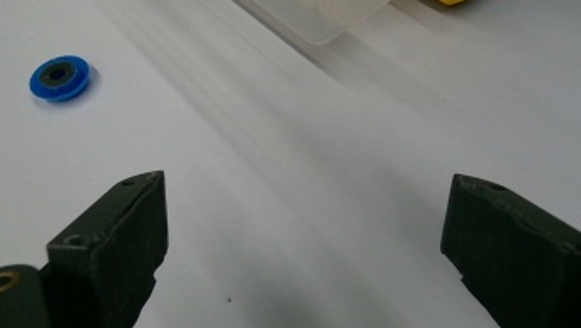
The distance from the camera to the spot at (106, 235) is 59 mm.
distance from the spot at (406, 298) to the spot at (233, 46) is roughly 148 mm
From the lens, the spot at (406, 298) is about 131 mm away.
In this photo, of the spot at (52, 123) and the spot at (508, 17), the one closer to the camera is the spot at (52, 123).
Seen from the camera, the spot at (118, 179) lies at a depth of 154 mm.
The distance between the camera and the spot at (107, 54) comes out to 194 mm.
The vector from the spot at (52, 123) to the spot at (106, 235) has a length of 143 mm.
